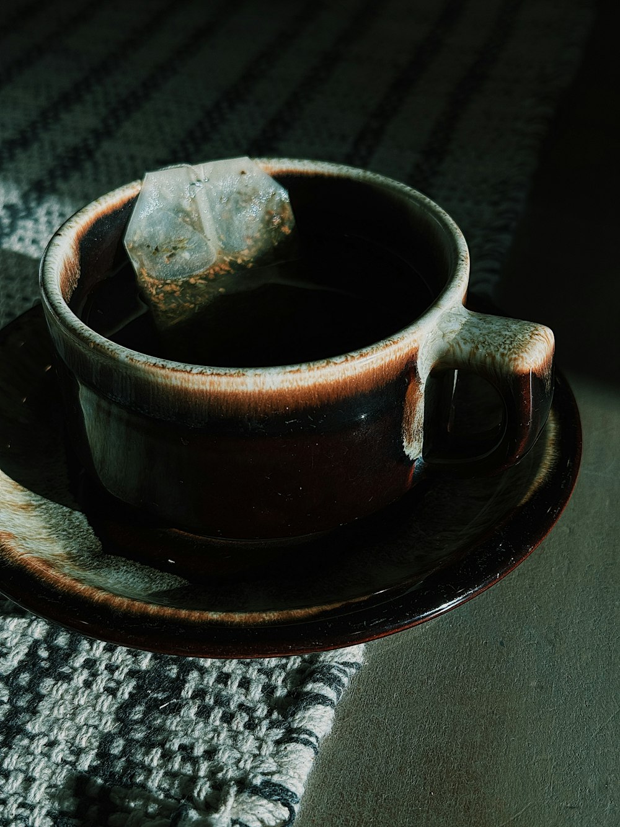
Query: Longest visible extent of the cup rim seen at [321, 366]?
Result: About 3.7 inches.
Query: Would the tea bag make it through a 3 inches-wide passage?
Result: Yes.
Query: Is the brown glazed mug small enough across to fit a 3 inches opening?
Result: No.
Query: The brown glazed mug or the tea bag, which one's closer?
Result: The brown glazed mug.
